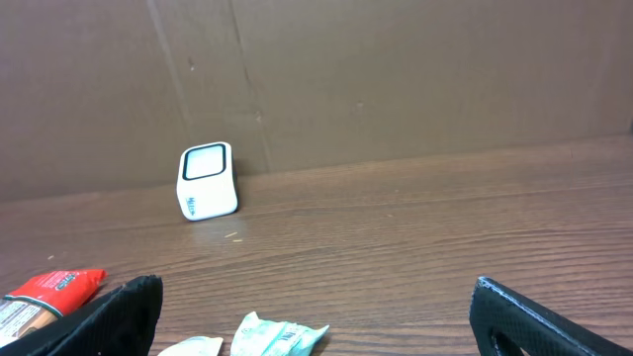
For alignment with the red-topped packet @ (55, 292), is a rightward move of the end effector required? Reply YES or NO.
NO

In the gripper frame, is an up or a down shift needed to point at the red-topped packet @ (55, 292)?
down

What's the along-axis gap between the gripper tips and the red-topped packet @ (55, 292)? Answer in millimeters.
~198 millimeters

